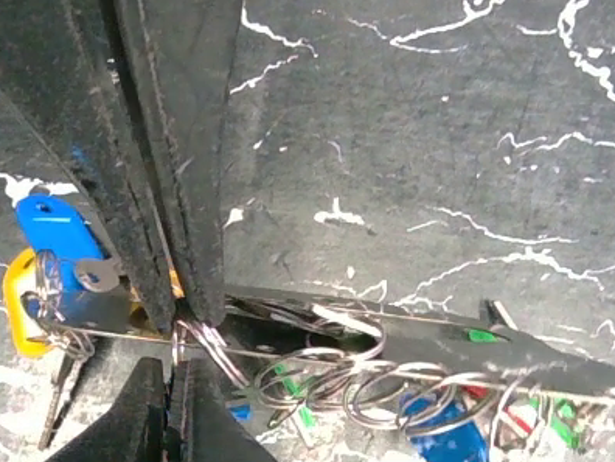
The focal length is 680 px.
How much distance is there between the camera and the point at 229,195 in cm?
22.8

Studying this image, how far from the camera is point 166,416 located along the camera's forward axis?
0.106 meters

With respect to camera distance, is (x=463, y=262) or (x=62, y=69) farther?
(x=463, y=262)

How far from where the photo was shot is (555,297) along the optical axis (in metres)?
0.238

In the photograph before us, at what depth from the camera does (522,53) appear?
9.81 inches

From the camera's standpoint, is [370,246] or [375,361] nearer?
[375,361]

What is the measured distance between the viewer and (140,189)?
0.106 m

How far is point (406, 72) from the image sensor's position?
9.55 inches

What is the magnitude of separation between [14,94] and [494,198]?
18.4cm

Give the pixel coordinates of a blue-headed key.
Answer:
(62, 229)

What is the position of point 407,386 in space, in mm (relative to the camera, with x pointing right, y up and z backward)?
(23, -37, -163)

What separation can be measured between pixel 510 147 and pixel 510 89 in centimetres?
2.0

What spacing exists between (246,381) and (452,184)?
118 mm

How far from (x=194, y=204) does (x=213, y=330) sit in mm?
51

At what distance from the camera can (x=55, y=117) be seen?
0.297ft

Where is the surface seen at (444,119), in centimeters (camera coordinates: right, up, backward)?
(4.5, 3.7, -24.2)

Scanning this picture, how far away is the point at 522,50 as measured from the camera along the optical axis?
0.249 metres

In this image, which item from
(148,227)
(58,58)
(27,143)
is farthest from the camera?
(27,143)

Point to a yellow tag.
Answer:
(13, 304)
